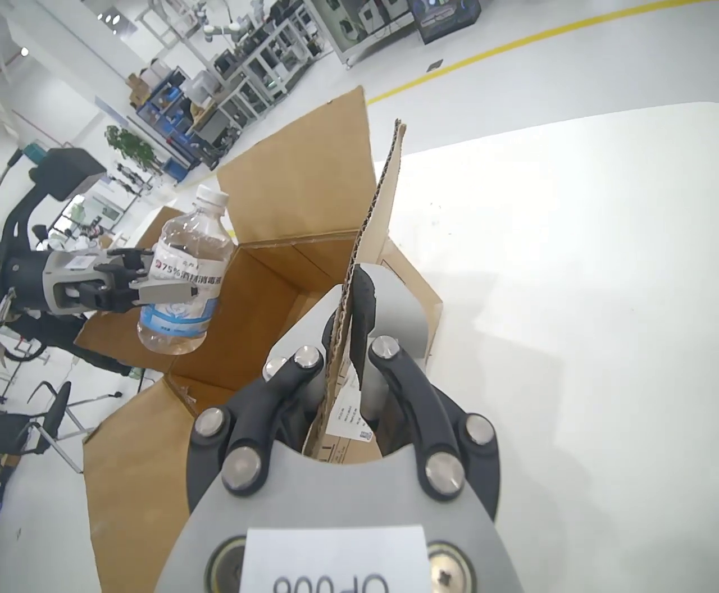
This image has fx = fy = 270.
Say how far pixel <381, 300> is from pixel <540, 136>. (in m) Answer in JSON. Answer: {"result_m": 0.477}
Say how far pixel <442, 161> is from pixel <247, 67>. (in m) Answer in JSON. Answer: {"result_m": 5.205}
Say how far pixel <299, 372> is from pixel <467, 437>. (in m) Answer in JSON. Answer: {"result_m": 0.049}
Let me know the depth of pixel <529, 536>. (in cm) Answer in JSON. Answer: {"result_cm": 20.4}
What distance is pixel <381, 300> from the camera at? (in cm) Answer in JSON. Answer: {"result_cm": 10.1}
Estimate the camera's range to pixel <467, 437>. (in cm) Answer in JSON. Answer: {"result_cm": 6.6}
